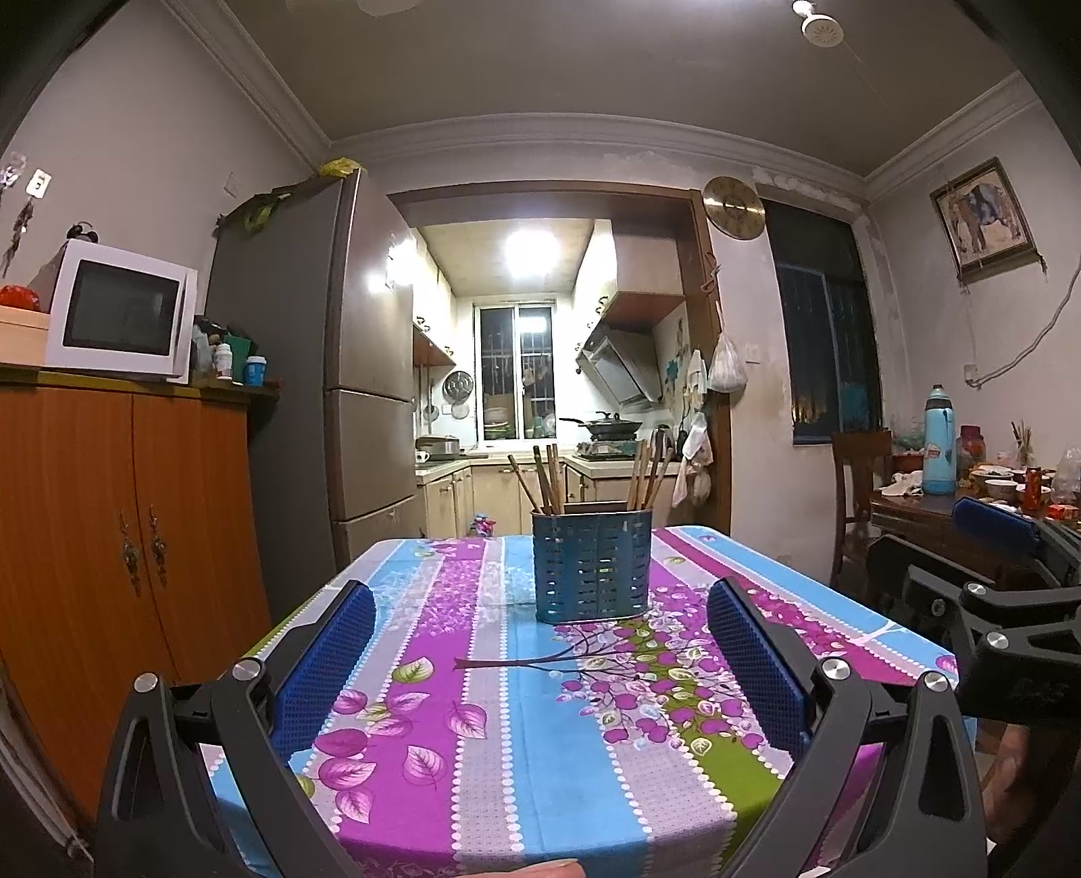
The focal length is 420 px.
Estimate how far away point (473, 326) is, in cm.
384.0
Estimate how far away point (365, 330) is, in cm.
110.8
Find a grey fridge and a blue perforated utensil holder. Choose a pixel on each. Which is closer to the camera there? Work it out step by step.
Grey fridge: at (309, 285), depth: about 97.4 cm
Blue perforated utensil holder: at (591, 553), depth: about 48.0 cm
Comparison: 48.0 < 97.4
Closer: blue perforated utensil holder
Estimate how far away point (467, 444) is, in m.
3.810
